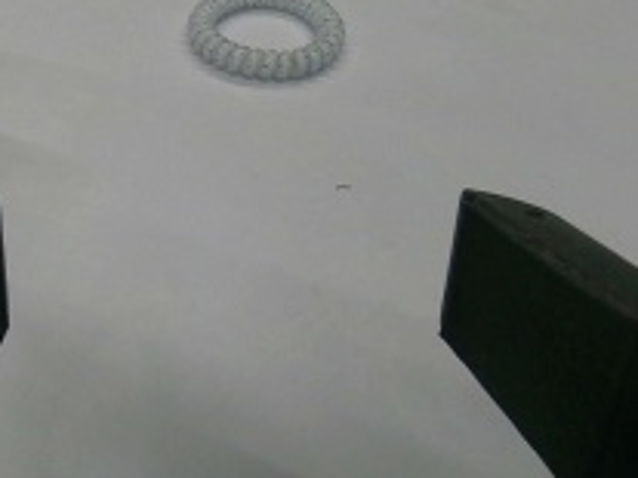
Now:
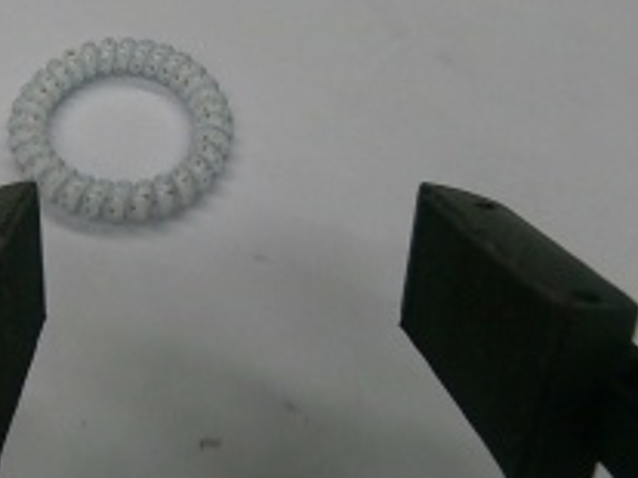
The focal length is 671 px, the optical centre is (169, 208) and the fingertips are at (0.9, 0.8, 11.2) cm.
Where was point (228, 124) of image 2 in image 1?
[341, 34]
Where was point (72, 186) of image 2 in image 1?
[236, 53]
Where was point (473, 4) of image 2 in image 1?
out of view
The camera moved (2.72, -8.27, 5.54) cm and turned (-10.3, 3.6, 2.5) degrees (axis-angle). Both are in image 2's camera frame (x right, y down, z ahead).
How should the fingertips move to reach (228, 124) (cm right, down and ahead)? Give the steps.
In image 1: (341, 34)
Lens distortion: small
Without the rotation = (341, 34) rotated by (10.3, -3.6, -2.5) degrees = (296, -106)
Shift in y = -106 - 124 = -230 px
Pixels from centre = -106 - 208 = -314 px
Depth = (focal length · move down - pixels from centre · move ahead) / shift = (671 · (-8.27) - (-314) · 5.54) / (-230) = (-5549.17 - (-1739.56)) / (-230) = -3809.61 / (-230) = 16.6 cm
Right of the camera = (x - centre x) · depth / focal length = (228 - 169) · 16.6 / 671 = 1.5 cm
Down from the camera = (y - centre y) · depth / focal length = (124 - 208) · 16.6 / 671 = -2.1 cm
Offset = (right, down, depth) - fingertips = (1.5, -2.1, 16.6) - (0.9, 0.8, 11.2) = (0.6, -2.9, 5.4) cm
Would the fingertips close on that exact spot? no
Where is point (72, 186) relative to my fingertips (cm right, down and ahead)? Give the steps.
In image 1: (236, 53)
Lens distortion: small
Without the rotation = (236, 53) rotated by (10.3, -3.6, -2.5) degrees = (186, -82)
Shift in y = -82 - 186 = -268 px
Pixels from centre = -82 - 208 = -290 px
Depth = (focal length · move down - pixels from centre · move ahead) / shift = (671 · (-8.27) - (-290) · 5.54) / (-268) = (-5549.17 - (-1606.6)) / (-268) = -3942.57 / (-268) = 14.7 cm
Right of the camera = (x - centre x) · depth / focal length = (72 - 169) · 14.7 / 671 = -2.1 cm
Down from the camera = (y - centre y) · depth / focal length = (186 - 208) · 14.7 / 671 = -0.5 cm
Offset = (right, down, depth) - fingertips = (-2.1, -0.5, 14.7) - (0.9, 0.8, 11.2) = (-3.0, -1.3, 3.5) cm
Would the fingertips close on that exact spot? no
